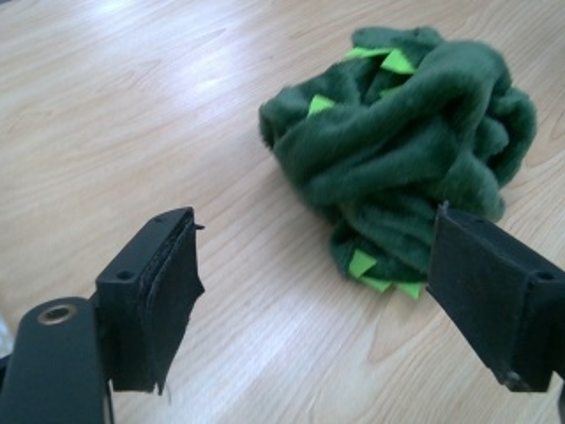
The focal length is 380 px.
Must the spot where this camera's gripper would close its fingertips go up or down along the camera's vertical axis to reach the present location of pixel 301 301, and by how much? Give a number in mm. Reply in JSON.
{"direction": "down", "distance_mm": 40}

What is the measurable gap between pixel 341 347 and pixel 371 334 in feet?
0.06

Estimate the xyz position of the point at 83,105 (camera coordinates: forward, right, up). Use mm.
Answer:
(292, -154, 83)

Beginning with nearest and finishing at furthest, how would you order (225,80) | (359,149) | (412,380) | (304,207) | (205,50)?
(359,149) < (412,380) < (304,207) < (225,80) < (205,50)

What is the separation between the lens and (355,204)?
179mm

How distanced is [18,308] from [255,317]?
12.6 centimetres

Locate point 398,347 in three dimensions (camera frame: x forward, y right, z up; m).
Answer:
(0.194, 0.058, -0.068)

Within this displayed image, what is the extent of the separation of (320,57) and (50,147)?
22.6cm

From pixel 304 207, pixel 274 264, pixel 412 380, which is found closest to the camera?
pixel 412 380

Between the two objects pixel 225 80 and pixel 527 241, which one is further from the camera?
pixel 225 80

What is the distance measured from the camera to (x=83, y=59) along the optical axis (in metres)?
0.33

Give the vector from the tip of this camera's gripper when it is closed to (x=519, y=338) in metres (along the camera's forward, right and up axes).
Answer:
(-0.043, 0.037, -0.016)

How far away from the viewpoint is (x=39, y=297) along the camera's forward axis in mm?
202

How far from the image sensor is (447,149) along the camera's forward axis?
0.16 metres

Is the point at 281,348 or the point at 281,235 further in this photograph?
the point at 281,235

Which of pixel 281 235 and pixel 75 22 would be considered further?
pixel 75 22

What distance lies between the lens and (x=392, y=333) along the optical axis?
0.647 feet

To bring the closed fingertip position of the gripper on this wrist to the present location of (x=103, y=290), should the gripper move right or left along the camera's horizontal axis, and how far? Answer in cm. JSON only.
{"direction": "left", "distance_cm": 3.9}

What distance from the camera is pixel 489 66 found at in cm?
15.9

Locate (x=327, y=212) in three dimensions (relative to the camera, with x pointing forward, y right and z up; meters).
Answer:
(0.226, 0.026, -0.001)

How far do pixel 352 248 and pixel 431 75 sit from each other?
0.300 ft

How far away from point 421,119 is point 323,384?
12.8cm

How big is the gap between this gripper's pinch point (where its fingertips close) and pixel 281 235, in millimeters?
116

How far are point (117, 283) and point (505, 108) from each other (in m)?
0.20

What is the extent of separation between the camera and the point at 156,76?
1.028 feet

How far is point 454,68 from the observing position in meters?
0.14

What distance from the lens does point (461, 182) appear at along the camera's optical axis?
0.546ft
